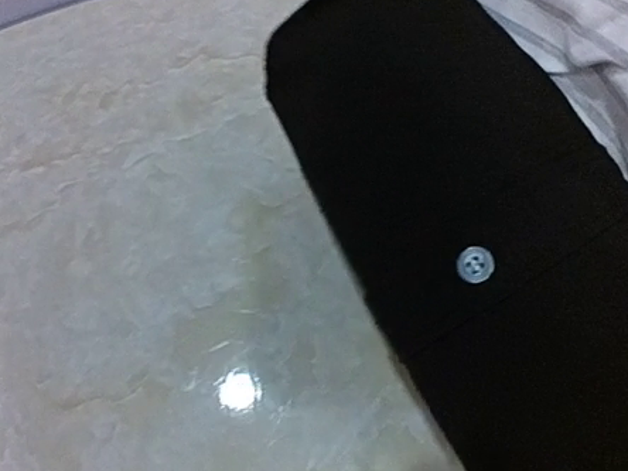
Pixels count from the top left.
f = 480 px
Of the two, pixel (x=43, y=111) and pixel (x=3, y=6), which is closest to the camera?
pixel (x=43, y=111)
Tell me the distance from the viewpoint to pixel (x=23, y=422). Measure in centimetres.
23.7cm
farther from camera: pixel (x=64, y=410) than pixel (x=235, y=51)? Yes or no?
no
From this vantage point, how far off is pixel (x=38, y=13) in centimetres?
40.2cm
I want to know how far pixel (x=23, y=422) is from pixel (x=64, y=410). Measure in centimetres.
3.1cm
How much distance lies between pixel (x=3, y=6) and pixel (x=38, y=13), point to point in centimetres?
4.2cm
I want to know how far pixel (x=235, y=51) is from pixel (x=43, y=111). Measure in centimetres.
15.9cm
